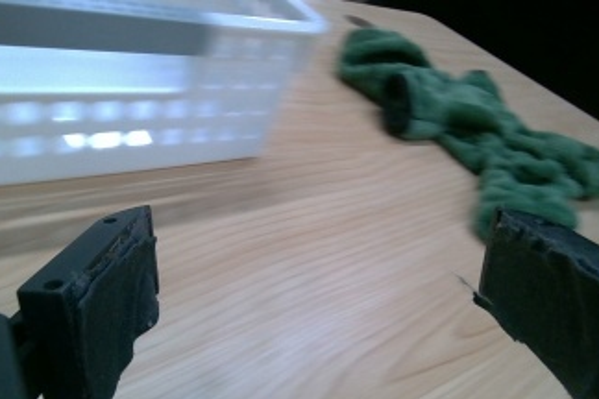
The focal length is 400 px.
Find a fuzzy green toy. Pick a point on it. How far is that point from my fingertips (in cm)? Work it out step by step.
Where the fingertips would meet: pixel (313, 248), depth ≈ 11.4 cm
Fuzzy green toy: pixel (538, 169), depth ≈ 29.9 cm
Forward = object depth - fingertip depth = 29.9 - 11.4 = 18.5 cm
Right of the fingertips ≈ 18.5 cm
Down from the fingertips ≈ -4.7 cm
Distance = sqrt(forward^2 + right^2 + down^2) = sqrt(18.5^2 + 18.5^2 + (-4.7)^2) = 26.6 cm
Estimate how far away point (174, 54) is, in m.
0.149
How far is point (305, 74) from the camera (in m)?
0.356
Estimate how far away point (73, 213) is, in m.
0.169
